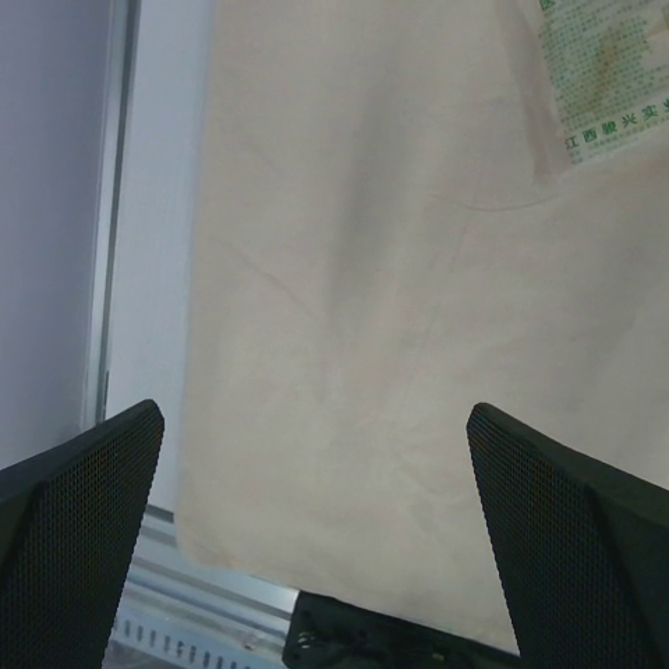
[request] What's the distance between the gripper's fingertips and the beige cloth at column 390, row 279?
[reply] Around 16.4 cm
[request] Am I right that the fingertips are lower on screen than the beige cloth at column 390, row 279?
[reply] Yes
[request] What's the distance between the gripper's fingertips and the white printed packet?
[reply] Around 19.6 cm
